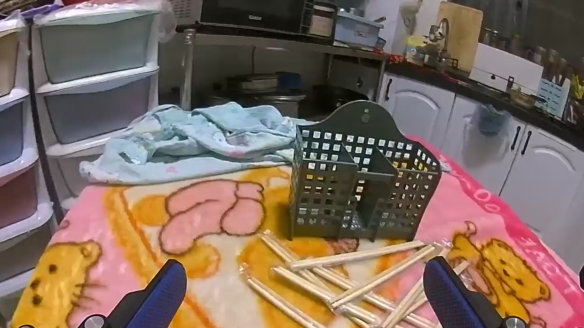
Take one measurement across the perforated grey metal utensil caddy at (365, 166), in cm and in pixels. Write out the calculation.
True span ≈ 17.5 cm
Edge pixels: (364, 237), (367, 101)
Apparent span = √((367 − 364)² + (237 − 101)²) = 136 px
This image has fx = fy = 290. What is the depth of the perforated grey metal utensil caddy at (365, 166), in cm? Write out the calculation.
Depth = focal length × true span / apparent span = 290 × 17.5 / 136 = 37.3 cm
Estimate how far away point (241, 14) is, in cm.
72.8
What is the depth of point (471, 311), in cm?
7.2
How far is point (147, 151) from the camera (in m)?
0.444
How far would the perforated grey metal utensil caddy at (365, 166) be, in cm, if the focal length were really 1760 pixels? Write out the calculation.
Depth = focal length × true span / apparent span = 1760 × 17.5 / 136 = 226.5 cm
